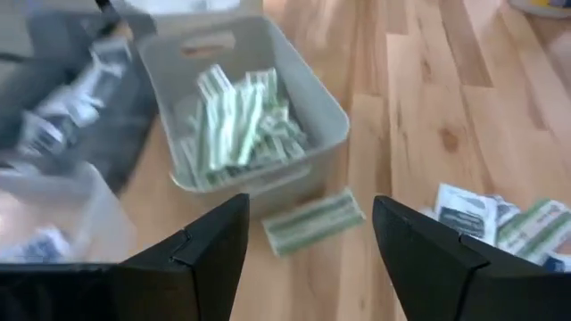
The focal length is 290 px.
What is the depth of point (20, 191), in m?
0.266
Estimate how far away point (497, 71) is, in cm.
37.4
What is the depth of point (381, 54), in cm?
39.9
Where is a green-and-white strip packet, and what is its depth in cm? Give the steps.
Pixel: (300, 227)
Edge pixels: (269, 240), (357, 205)
Span in pixels = √((357 − 269)² + (240 − 205)²) = 95 px
Real span ≈ 8.5 cm
Distance from the camera = focal length × real span / span in pixels = 290 × 8.5 / 95 = 25.9 cm
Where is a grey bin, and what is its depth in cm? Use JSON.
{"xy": [252, 44], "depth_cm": 32.8}
